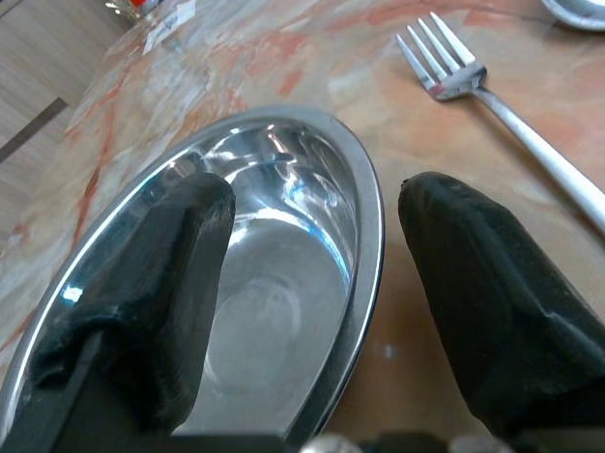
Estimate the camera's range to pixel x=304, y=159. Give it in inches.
5.7

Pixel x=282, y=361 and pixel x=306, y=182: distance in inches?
2.6

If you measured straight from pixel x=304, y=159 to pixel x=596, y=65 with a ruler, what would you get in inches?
4.3

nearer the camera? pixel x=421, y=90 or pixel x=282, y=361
pixel x=282, y=361

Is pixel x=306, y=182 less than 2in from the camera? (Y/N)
N

